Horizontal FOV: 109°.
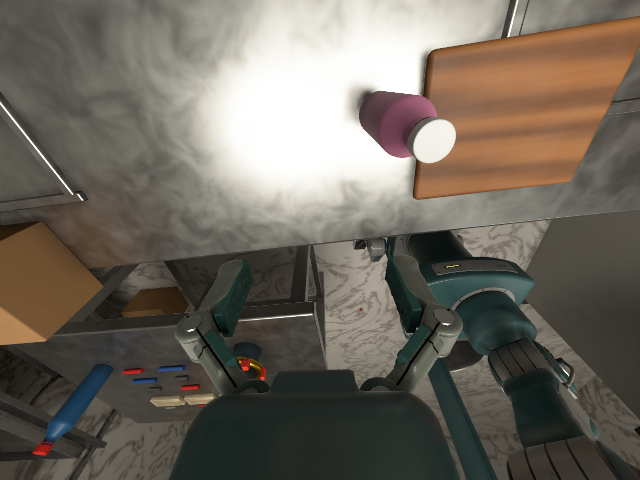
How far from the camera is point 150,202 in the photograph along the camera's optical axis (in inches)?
16.28

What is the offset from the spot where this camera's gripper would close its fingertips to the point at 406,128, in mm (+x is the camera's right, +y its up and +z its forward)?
(74, 109, 73)

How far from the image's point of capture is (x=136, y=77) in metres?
0.31

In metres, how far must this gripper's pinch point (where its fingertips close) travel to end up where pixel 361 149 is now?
0.30

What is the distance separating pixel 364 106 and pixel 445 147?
172 mm

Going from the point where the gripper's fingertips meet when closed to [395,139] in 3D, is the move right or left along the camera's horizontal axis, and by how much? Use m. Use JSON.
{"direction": "right", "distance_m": 0.069}

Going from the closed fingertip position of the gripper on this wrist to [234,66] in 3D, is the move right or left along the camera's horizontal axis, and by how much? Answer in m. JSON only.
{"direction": "left", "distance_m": 0.113}

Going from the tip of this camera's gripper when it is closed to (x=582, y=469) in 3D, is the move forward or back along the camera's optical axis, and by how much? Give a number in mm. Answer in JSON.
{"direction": "forward", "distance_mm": 72}

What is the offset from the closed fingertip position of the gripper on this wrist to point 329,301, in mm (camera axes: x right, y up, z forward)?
(79, -488, 1742)

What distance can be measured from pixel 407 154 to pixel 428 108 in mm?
40

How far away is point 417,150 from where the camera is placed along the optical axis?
0.17 metres

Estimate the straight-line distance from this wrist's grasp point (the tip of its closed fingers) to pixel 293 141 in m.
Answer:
0.29

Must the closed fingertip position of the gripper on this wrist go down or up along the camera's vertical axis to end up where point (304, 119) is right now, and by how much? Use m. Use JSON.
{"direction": "up", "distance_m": 0.194}

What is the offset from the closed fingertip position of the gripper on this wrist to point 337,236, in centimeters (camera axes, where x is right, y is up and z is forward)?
(3.6, 2.2, 33.7)

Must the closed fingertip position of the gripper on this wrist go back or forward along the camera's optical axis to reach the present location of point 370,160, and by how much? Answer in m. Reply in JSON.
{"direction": "forward", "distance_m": 0.253}

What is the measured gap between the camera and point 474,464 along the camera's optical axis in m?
0.42

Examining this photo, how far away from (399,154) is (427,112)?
41 millimetres

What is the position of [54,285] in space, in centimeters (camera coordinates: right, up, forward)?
(-51.2, -8.8, 43.9)

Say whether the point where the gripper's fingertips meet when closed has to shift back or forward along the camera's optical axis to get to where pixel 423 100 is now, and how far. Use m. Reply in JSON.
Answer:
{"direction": "forward", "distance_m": 0.082}

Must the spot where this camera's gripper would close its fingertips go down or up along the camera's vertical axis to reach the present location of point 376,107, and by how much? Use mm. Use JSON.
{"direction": "up", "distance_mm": 158}
